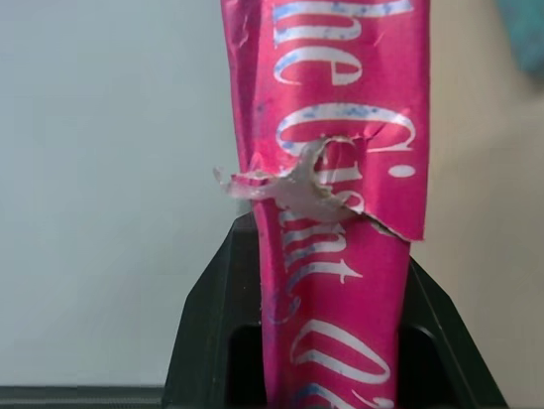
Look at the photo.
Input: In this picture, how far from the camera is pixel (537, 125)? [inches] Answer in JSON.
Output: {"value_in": 11.5}
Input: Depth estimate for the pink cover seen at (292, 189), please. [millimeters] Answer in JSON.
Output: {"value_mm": 56}
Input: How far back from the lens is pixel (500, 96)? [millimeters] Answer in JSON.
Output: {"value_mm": 328}
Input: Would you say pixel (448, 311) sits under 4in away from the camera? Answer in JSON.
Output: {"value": true}
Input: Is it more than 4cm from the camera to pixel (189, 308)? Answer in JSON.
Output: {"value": true}
